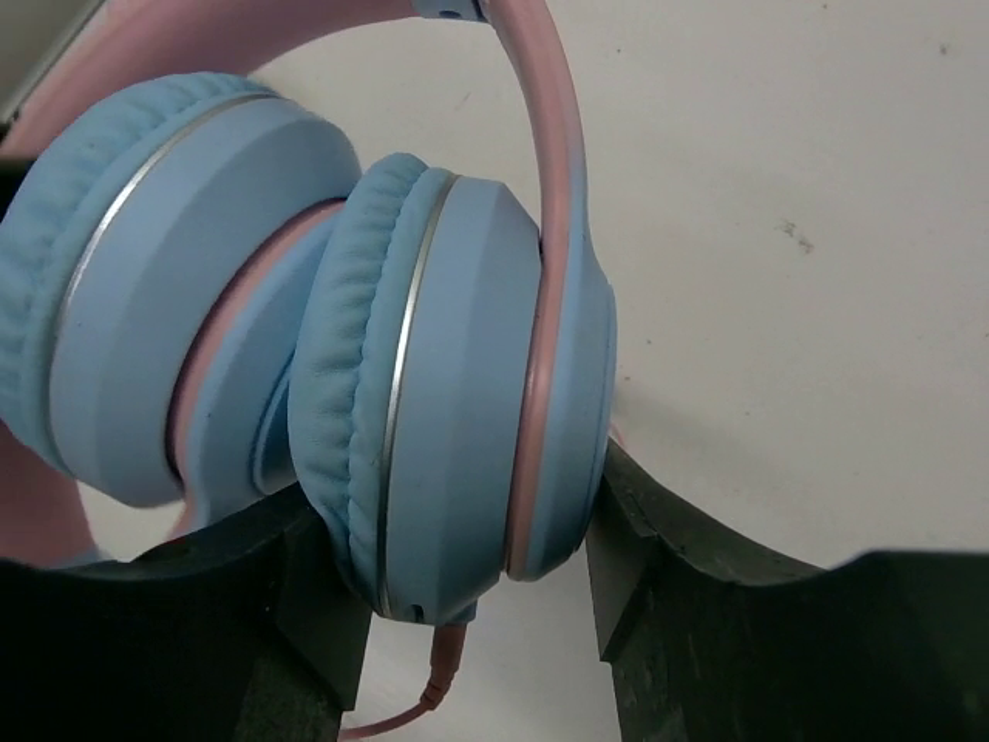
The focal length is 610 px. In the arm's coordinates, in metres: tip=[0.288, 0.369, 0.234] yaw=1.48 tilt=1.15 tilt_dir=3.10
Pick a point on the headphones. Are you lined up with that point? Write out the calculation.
Headphones: pixel (241, 316)
Spot straight below the gripper: (484, 444)
Error right in the image ≈ -0.032 m
Error up in the image ≈ 0.014 m
Image right, in the arm's axes = (cos(yaw), sin(yaw)) = (cos(1.48), sin(1.48)) = (0.091, 0.996)
Image up, in the arm's axes = (-sin(yaw), cos(yaw)) = (-0.996, 0.091)
Move = error right * image right + error up * image up = -0.032 * (0.091, 0.996) + 0.014 * (-0.996, 0.091) = (-0.017, -0.031) m
New position = tip + move = (0.288, 0.369) + (-0.017, -0.031) = (0.271, 0.338) m
Distance to move = sqrt((-0.017)^2 + (-0.031)^2) = 0.035 m
Lined up (within 0.02 m)? 0.035 >= 0.02, so no
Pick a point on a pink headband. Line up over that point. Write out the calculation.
Pink headband: pixel (149, 39)
Spot straight below the gripper: (484, 444)
Error right in the image ≈ -0.058 m
Error up in the image ≈ 0.072 m
Image right, in the arm's axes = (cos(yaw), sin(yaw)) = (cos(1.48), sin(1.48)) = (0.091, 0.996)
Image up, in the arm's axes = (-sin(yaw), cos(yaw)) = (-0.996, 0.091)
Move = error right * image right + error up * image up = -0.058 * (0.091, 0.996) + 0.072 * (-0.996, 0.091) = (-0.077, -0.051) m
New position = tip + move = (0.288, 0.369) + (-0.077, -0.051) = (0.211, 0.318) m
Distance to move = sqrt((-0.077)^2 + (-0.051)^2) = 0.092 m
Lined up before moving (within 0.02 m)? 0.092 >= 0.02, so no
